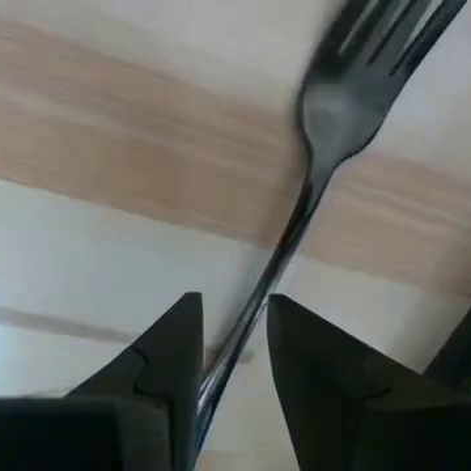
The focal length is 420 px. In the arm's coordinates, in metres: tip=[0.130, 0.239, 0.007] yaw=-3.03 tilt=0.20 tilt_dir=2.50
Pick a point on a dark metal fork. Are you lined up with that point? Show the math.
Dark metal fork: pixel (351, 106)
Spot straight below the gripper: (226, 280)
Offset right in the picture ≈ 0.030 m
Offset up in the picture ≈ 0.048 m
Picture right, in the arm's axes = (cos(yaw), sin(yaw)) = (cos(-3.03), sin(-3.03)) = (-0.994, -0.111)
Picture up, in the arm's axes = (-sin(yaw), cos(yaw)) = (0.111, -0.994)
Move = offset right · picture right + offset up · picture up = 0.030 · (-0.994, -0.111) + 0.048 · (0.111, -0.994) = (-0.024, -0.051) m
Goal = tip + move = (0.130, 0.239) + (-0.024, -0.051) = (0.106, 0.188) m
Distance to move = √((-0.024)² + (-0.051)²) = 0.056 m
Lined up (within 0.02 m)? 0.056 ≥ 0.02, so no
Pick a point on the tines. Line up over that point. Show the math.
Tines: pixel (391, 32)
Spot straight below the gripper: (226, 280)
Offset right in the picture ≈ 0.037 m
Offset up in the picture ≈ 0.064 m
Picture right, in the arm's axes = (cos(yaw), sin(yaw)) = (cos(-3.03), sin(-3.03)) = (-0.994, -0.111)
Picture up, in the arm's axes = (-sin(yaw), cos(yaw)) = (0.111, -0.994)
Move = offset right · picture right + offset up · picture up = 0.037 · (-0.994, -0.111) + 0.064 · (0.111, -0.994) = (-0.030, -0.068) m
Goal = tip + move = (0.130, 0.239) + (-0.030, -0.068) = (0.100, 0.171) m
Distance to move = √((-0.030)² + (-0.068)²) = 0.074 m
Lined up before moving (within 0.02 m)? 0.074 ≥ 0.02, so no
